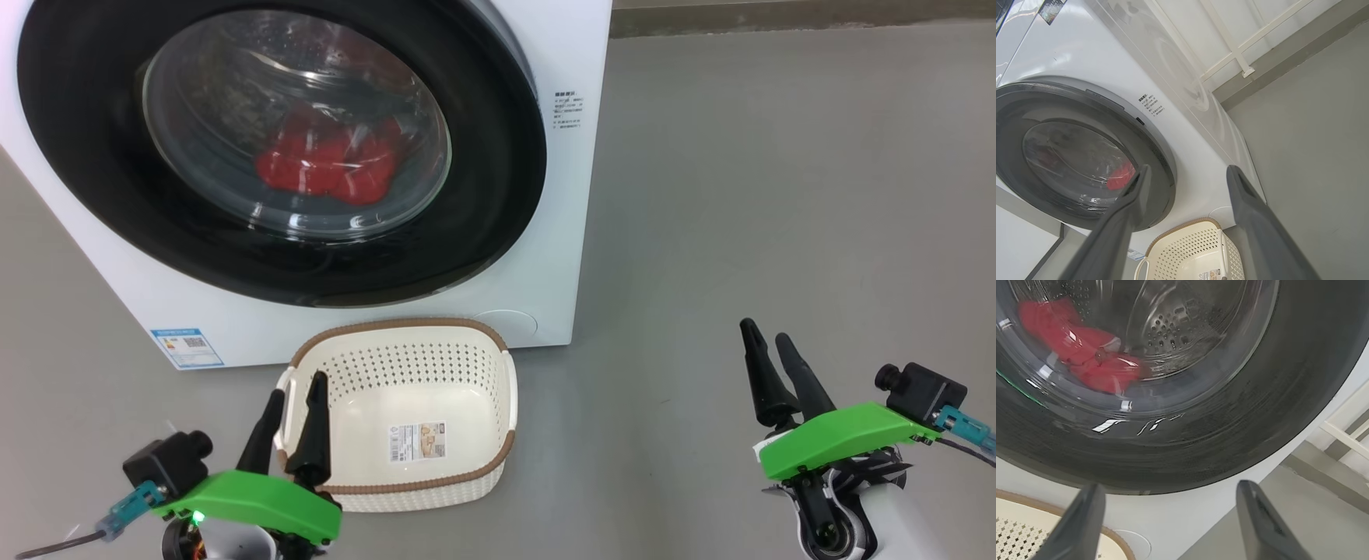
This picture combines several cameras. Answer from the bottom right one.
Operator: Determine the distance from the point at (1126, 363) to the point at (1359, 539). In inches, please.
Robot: Roughly 56.3 inches.
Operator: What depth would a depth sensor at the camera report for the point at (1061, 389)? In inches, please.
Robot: About 16.3 inches.
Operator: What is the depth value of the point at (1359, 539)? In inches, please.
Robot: Around 56.4 inches.
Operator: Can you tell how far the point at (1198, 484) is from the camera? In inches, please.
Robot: Around 16.8 inches.
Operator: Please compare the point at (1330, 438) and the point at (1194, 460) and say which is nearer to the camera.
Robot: I'd say the point at (1194, 460).
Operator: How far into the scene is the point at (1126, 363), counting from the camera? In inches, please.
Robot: Maybe 18.2 inches.
